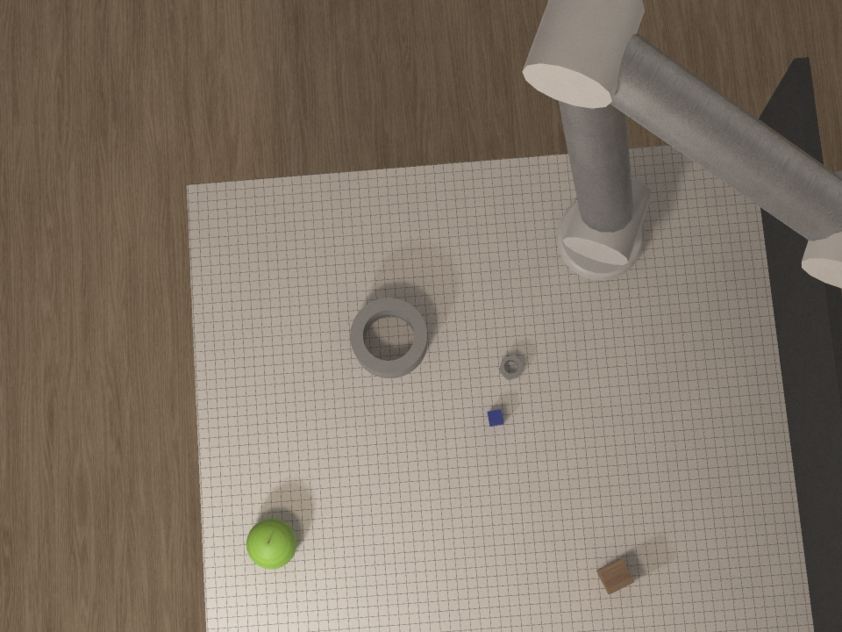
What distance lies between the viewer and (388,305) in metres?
2.169

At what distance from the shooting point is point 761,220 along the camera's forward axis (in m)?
2.227

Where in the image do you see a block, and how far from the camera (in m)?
(495,418), 2.158 m

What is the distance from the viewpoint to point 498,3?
322.5 cm

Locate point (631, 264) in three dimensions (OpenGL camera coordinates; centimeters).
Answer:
(31.4, 7.7, -218.7)

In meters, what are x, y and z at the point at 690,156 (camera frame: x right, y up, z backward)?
(0.290, 0.171, -1.574)

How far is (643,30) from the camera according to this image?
126.06 inches

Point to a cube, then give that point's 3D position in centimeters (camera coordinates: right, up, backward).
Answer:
[615, 576], at (27.8, -37.1, -209.0)

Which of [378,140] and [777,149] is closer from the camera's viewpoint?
[777,149]

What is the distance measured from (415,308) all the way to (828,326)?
1.975ft

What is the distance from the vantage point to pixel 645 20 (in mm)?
3206

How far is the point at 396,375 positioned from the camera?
2174mm

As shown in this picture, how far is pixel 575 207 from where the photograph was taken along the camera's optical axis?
2.098 meters

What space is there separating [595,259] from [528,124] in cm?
108.4

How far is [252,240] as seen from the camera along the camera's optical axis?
2245 mm

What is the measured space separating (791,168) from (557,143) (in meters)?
1.605

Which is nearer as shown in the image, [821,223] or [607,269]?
[821,223]

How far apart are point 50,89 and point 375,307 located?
4.507 ft

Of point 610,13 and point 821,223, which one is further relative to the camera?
point 821,223
